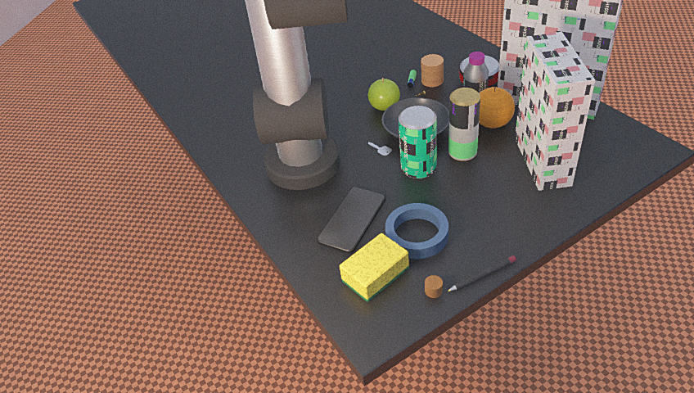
### Quick one: depth of the can at x=464, y=124?
1.063 meters

### How far off is point x=544, y=94 from whoever took this picture?
0.957 meters

### Which has the larger distance to the camera, point x=600, y=92 or the pen at x=483, y=273?
point x=600, y=92

### Could you estimate how far the phone at x=351, y=219 is from the camera?
1.038 meters

### distance from camera to point x=339, y=213?
1.052 meters

